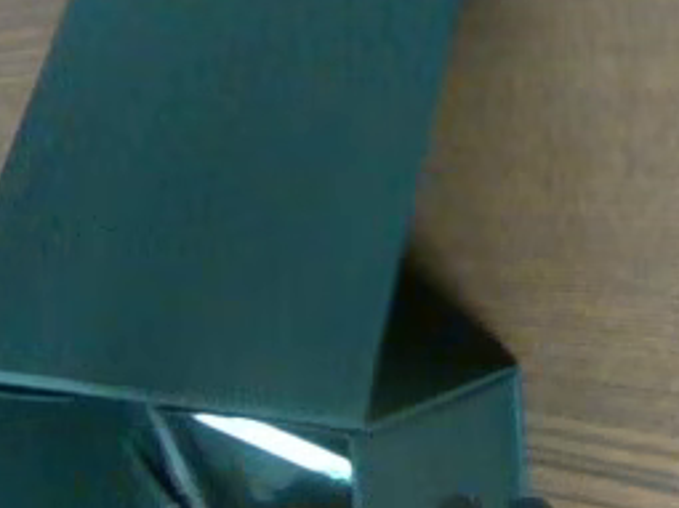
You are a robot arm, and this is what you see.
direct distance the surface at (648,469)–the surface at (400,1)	16.2 cm
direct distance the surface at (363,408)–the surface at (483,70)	12.1 cm
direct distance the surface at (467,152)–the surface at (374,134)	4.6 cm
